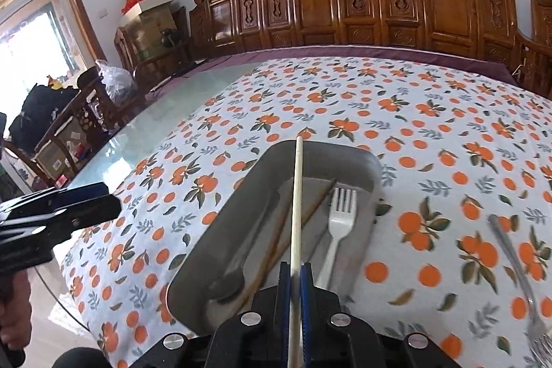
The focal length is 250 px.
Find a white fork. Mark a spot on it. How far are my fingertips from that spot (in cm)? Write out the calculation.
Where the fingertips would meet: pixel (297, 278), depth ≈ 12.9 cm
White fork: pixel (338, 228), depth ≈ 23.6 cm
Ahead = object depth - fingertip depth = 23.6 - 12.9 = 10.7 cm
Right of the fingertips ≈ 4.1 cm
Down from the fingertips ≈ -1.8 cm
Distance = √(ahead² + right² + down²) = √(10.7² + 4.1² + (-1.8)²) = 11.6 cm
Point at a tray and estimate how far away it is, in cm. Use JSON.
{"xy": [224, 220], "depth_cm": 22.2}
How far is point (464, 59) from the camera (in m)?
0.761
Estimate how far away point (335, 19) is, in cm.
101.0
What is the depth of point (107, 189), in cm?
18.0
